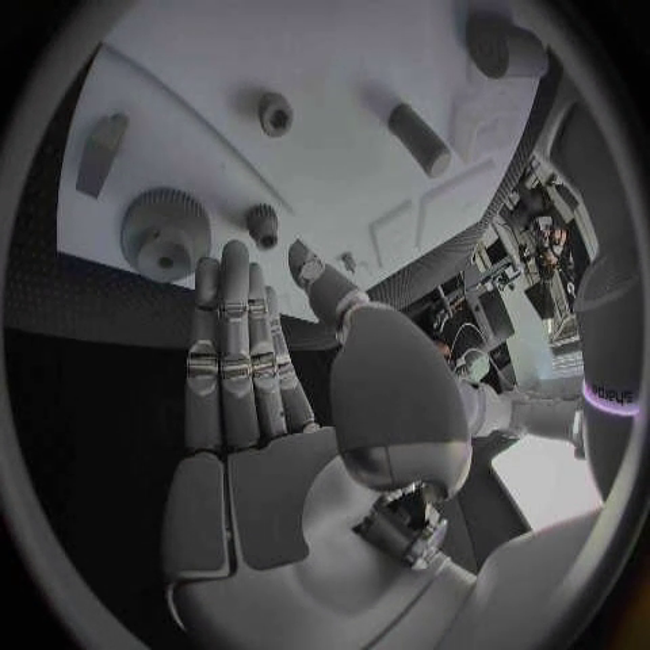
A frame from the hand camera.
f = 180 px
Where along the depth axis is the surface at <306, 130>, counting from the camera?
roughly 7.6 cm

Give me the range from the camera to the smaller gear located at <263, 221>.
roughly 11.1 cm

Checking: how far is the toothed gear located at <163, 240> from my camera right now?
roughly 7.1 cm

Determine the distance from the short cylinder located at <419, 140> to the smaller gear located at <263, 221>.
roughly 10.0 cm

